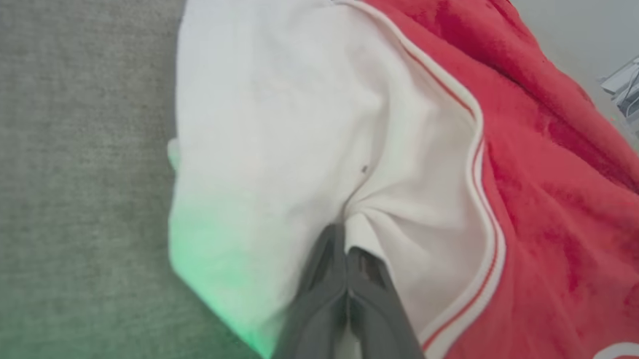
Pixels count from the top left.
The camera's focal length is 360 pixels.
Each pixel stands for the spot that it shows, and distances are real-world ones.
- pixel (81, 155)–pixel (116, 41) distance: 4.0 centimetres
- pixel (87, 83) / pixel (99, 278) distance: 5.2 centimetres
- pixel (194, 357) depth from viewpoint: 8.3 centimetres
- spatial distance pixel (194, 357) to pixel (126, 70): 7.8 centimetres
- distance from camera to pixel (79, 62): 10.0 centimetres
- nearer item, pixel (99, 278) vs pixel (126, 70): Pixel (99, 278)
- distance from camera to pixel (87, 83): 9.8 centimetres
